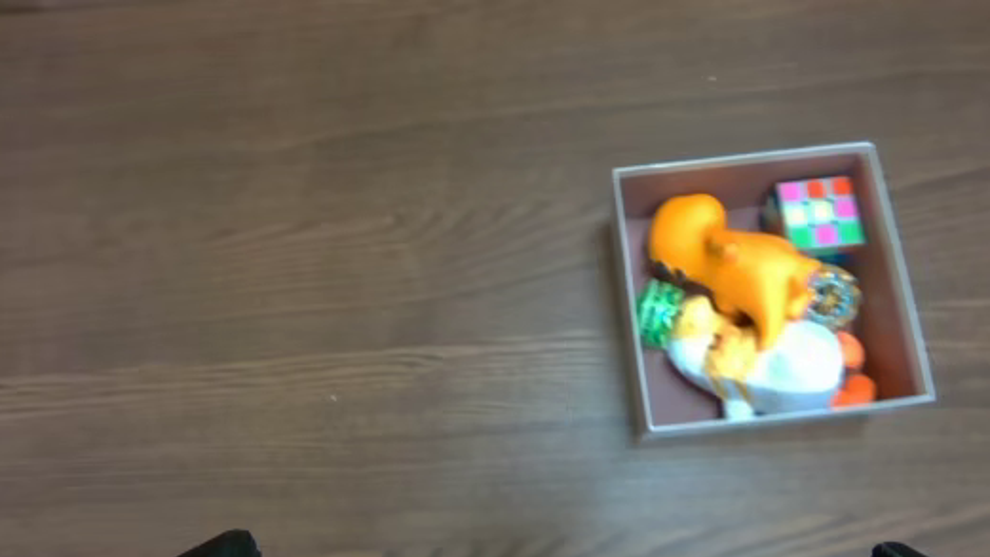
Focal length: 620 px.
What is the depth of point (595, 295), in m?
0.520
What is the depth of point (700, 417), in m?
0.493
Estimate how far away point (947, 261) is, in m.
0.517
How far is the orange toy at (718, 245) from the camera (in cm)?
47.1
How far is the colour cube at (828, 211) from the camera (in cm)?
48.1
